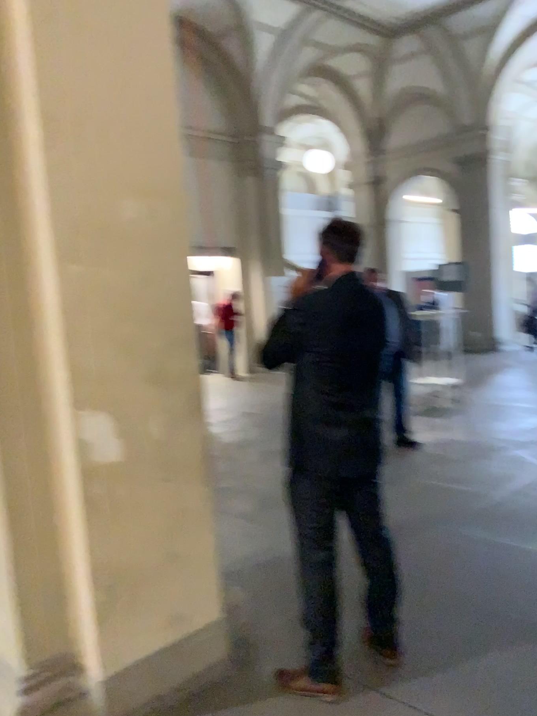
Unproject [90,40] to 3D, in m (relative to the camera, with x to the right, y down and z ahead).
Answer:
(-0.60, -1.08, 2.16)

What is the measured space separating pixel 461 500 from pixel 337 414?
247 cm

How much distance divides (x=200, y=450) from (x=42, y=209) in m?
1.08

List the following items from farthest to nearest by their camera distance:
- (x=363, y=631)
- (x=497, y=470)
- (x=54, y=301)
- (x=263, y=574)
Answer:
(x=497, y=470) → (x=263, y=574) → (x=363, y=631) → (x=54, y=301)

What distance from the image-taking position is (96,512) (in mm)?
2202

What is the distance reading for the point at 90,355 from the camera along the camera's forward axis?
2.18 metres

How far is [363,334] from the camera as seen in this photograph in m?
2.31

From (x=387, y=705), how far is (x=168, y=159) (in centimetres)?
216

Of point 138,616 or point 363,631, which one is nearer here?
point 138,616

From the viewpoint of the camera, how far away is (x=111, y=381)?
224 cm

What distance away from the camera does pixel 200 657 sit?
2528 millimetres

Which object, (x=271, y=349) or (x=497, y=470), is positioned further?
(x=497, y=470)

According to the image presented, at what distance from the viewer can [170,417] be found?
2418mm

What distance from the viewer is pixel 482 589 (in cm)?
309

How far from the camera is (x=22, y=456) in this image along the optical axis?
86.1 inches

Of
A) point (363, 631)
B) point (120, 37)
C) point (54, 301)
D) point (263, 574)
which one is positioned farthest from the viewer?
point (263, 574)

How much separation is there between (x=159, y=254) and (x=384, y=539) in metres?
1.43

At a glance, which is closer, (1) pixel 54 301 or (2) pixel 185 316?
(1) pixel 54 301

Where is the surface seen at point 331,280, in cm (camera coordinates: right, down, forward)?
(23, -28, 229)

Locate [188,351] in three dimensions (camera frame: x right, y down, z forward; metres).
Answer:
(-0.31, -0.02, 2.46)

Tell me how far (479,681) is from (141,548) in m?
1.38

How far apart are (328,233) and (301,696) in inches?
67.9

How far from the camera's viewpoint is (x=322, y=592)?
2.33 meters
